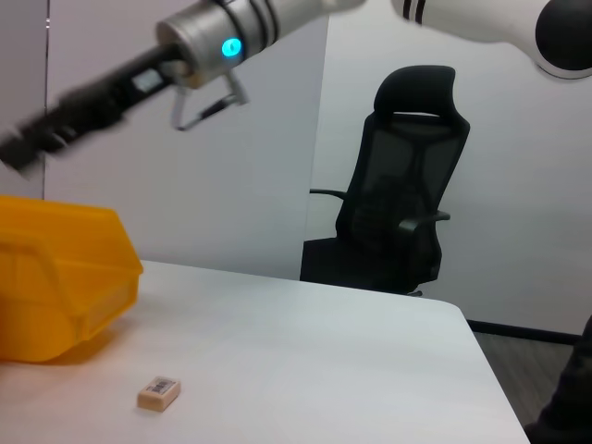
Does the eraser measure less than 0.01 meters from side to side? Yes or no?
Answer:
No
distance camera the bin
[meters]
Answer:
0.457 meters
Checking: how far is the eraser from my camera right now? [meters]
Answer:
0.438 meters
